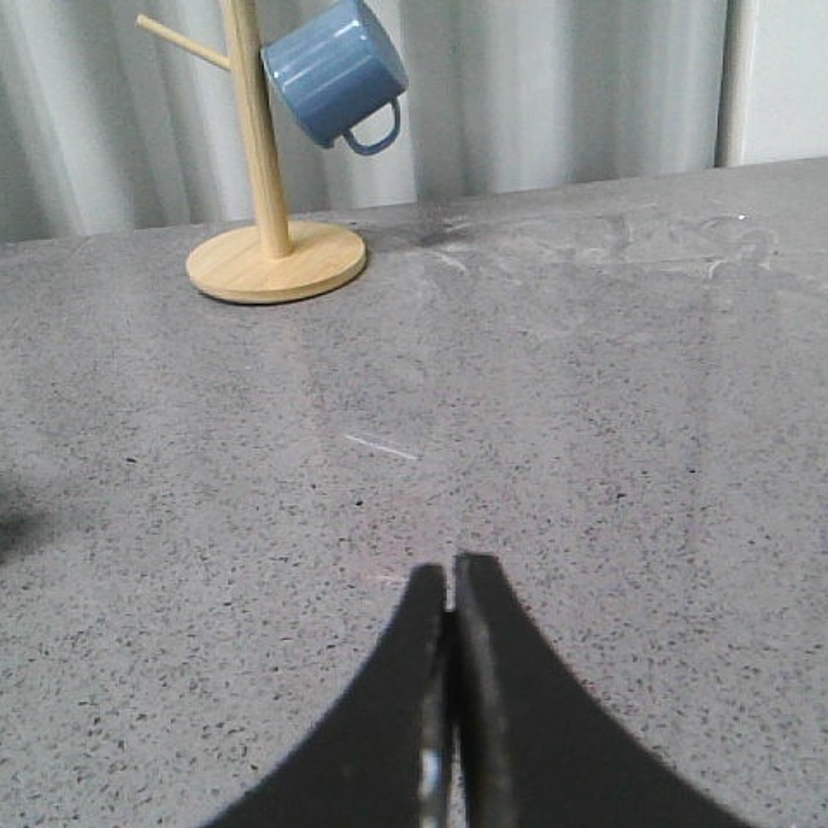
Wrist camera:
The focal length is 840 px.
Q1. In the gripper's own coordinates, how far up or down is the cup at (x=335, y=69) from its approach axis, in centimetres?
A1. up by 7.5

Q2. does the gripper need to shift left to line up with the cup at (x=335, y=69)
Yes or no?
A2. yes

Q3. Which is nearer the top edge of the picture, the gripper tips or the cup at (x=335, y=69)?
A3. the cup at (x=335, y=69)

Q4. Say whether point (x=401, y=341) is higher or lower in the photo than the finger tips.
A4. higher

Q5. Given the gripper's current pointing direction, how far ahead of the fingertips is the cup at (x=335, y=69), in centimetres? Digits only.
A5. 43.8

